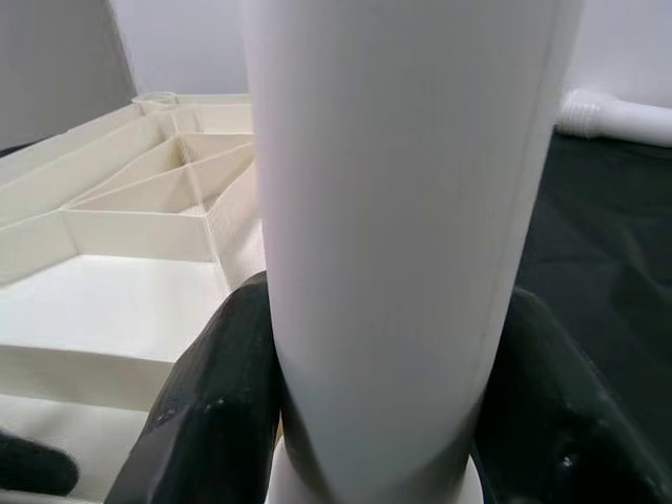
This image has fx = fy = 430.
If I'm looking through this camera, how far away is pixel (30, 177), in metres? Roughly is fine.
0.32
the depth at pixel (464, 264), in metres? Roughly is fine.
0.05
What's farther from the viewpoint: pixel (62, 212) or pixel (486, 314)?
pixel (62, 212)
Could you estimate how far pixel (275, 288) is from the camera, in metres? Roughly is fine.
0.06
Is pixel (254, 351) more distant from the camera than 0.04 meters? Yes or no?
yes
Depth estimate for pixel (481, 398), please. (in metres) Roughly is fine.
0.06
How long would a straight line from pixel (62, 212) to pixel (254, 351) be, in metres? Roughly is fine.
0.27
